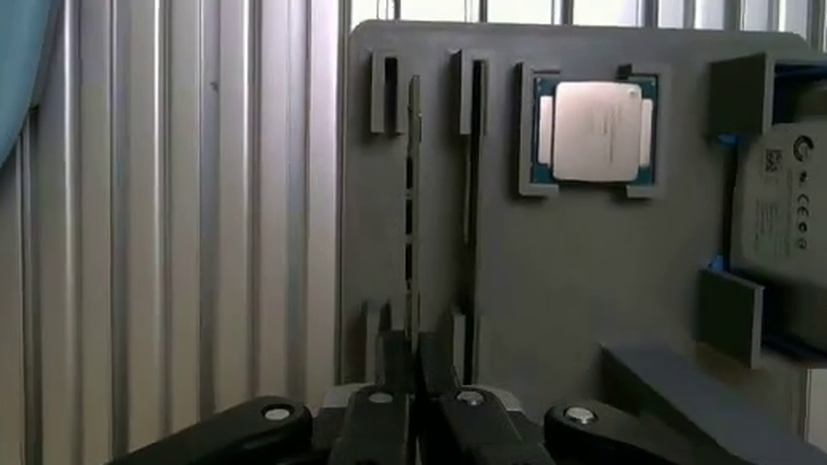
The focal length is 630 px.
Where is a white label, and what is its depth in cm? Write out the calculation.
Pixel: (800, 226)
Endpoints: (801, 123), (801, 282)
Span in the image = 282 − 123 = 159 px
Real span ≈ 6.0 cm
Depth = focal length × real span ÷ span in the image = 630 × 6.0 ÷ 159 = 23.8 cm
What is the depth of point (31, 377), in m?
0.29
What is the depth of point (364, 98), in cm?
28.0
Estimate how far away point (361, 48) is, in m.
0.28
